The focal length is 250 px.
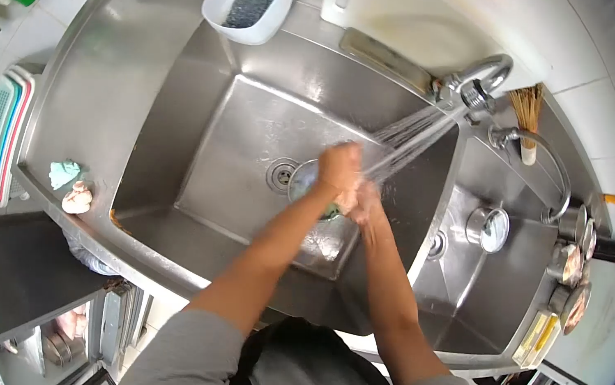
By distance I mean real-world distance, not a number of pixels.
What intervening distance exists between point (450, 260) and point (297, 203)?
830mm

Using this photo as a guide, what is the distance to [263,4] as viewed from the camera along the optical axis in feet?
1.175

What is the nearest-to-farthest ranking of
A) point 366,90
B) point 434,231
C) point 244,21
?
1. point 244,21
2. point 434,231
3. point 366,90

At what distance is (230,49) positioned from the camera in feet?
1.942

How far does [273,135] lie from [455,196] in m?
0.736

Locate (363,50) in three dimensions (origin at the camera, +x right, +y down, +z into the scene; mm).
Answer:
(117, -277, 434)

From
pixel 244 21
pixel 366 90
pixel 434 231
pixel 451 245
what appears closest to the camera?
pixel 244 21

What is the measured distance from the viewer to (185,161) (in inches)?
28.67

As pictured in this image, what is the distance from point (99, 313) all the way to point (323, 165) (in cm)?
110.9

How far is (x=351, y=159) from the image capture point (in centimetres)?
45.4

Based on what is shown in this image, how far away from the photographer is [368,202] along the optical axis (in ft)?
1.472

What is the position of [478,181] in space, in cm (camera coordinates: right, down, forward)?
(71.8, -3.8, 87.8)

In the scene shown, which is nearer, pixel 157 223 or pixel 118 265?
pixel 118 265

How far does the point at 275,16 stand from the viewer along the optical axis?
1.147ft

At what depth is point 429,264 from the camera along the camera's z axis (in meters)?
0.895

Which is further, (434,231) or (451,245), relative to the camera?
(451,245)

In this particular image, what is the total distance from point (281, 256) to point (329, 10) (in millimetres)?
438

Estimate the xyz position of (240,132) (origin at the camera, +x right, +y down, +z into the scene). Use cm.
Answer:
(-21.5, -19.1, 77.5)

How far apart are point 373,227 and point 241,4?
1.559 ft

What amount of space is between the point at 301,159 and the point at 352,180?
0.379 m

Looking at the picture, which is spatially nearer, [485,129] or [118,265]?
[118,265]

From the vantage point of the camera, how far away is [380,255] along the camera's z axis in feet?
1.356

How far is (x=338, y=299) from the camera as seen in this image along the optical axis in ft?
2.440
